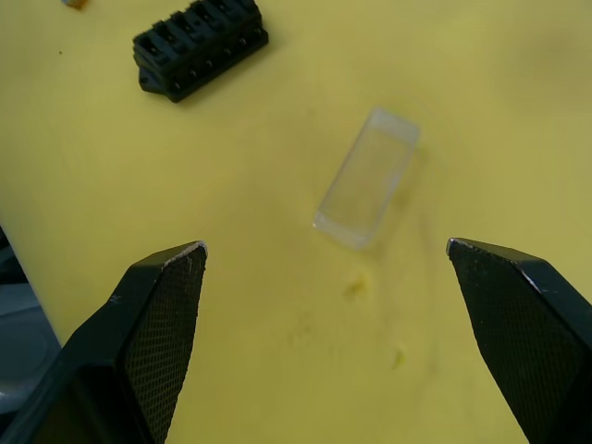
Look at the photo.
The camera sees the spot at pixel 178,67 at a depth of 24.4 cm.
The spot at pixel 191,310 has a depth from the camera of 9.1 cm.
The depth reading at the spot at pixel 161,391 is 6.8 cm.
